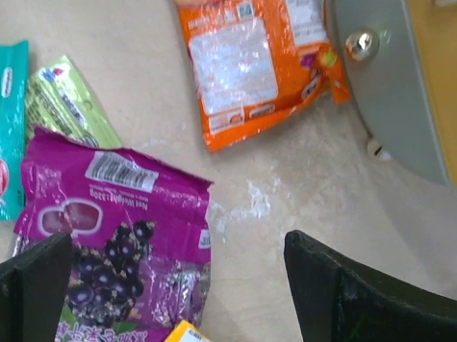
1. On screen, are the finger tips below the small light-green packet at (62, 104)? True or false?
true
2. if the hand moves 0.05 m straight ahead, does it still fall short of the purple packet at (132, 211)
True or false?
true
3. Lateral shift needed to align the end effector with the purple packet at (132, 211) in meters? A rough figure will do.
left: 0.03 m
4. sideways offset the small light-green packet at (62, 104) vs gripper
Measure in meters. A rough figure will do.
left: 0.09 m
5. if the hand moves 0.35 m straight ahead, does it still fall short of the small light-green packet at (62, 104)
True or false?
false
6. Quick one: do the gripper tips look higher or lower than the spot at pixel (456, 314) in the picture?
higher
